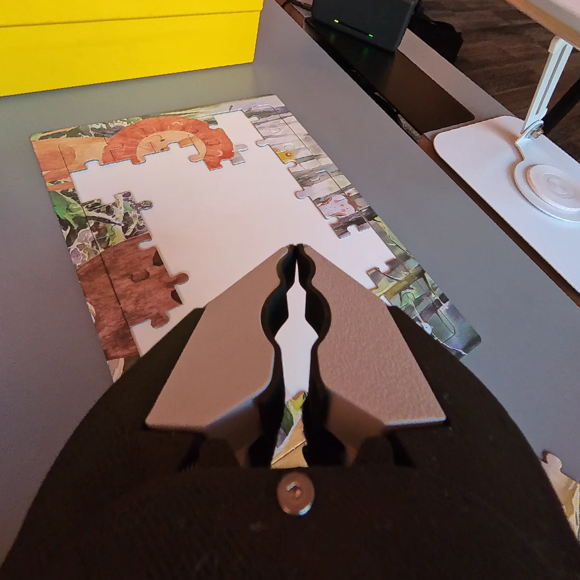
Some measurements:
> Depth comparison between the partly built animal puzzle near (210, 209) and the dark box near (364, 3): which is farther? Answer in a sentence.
It's the dark box.
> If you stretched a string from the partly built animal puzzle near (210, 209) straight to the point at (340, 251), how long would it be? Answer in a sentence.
The distance is about 103 mm.
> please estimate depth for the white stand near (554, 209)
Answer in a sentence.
The camera is 287 mm from the white stand near (554, 209).
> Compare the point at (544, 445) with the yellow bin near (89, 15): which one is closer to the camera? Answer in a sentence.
The point at (544, 445) is nearer the lens.
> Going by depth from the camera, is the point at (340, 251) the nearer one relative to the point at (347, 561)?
No
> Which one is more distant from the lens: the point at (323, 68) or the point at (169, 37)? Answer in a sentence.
The point at (323, 68) is more distant.
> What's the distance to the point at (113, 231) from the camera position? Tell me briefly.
Estimated at 214 mm.
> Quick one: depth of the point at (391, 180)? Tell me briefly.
282 mm from the camera.
